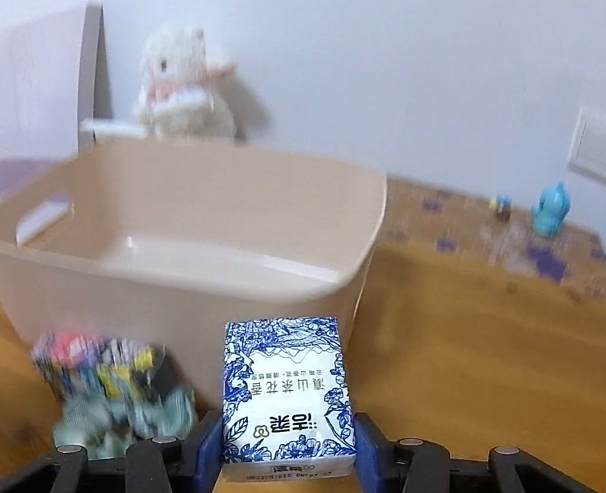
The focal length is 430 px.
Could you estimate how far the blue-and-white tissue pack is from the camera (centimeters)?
Approximately 13.5 cm
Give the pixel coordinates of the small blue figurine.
(548,209)
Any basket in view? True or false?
True
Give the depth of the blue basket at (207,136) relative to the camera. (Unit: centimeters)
The camera can't see the blue basket from here.
